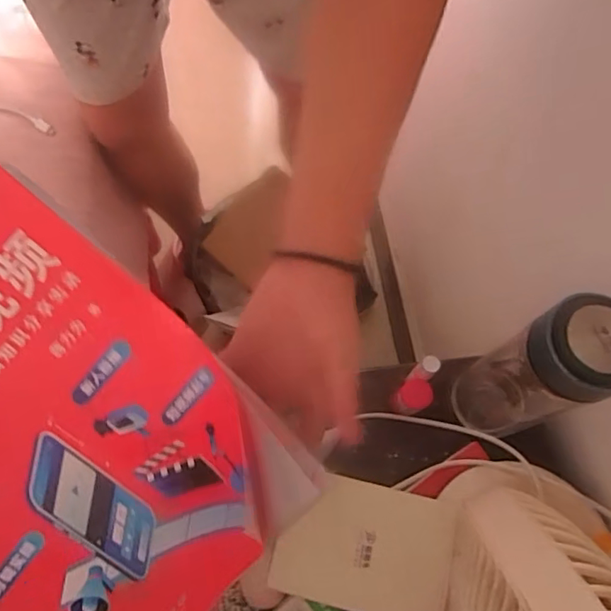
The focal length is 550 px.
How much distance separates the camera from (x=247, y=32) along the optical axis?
1.922 feet

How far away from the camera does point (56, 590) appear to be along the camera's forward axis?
310 millimetres

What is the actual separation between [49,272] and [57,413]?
0.084 m

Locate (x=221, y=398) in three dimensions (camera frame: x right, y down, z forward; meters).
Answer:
(-0.052, 0.056, 0.332)

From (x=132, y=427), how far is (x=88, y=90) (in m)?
0.401

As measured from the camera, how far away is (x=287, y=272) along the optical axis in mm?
369

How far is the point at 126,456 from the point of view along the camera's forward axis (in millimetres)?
334

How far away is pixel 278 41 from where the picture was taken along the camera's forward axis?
59.8cm

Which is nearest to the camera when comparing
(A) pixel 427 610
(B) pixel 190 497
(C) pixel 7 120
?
(B) pixel 190 497

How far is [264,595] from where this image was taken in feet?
1.526

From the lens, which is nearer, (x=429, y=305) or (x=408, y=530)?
(x=408, y=530)

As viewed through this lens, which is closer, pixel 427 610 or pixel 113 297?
pixel 113 297

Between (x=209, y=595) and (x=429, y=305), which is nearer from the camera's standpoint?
(x=209, y=595)

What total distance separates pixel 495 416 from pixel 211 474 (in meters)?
0.313

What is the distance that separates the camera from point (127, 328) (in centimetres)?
32.9

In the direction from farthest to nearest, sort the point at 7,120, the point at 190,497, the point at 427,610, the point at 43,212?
the point at 7,120, the point at 427,610, the point at 190,497, the point at 43,212

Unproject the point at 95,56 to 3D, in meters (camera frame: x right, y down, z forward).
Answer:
(-0.209, -0.247, 0.539)

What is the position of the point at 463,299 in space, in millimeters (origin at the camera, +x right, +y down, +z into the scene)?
(186, -7, 683)

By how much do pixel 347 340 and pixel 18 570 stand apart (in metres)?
0.236

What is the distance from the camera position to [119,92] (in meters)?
0.573

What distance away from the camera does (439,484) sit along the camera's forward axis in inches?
20.37

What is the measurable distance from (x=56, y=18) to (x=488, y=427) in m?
0.566

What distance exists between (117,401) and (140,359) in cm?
3.0
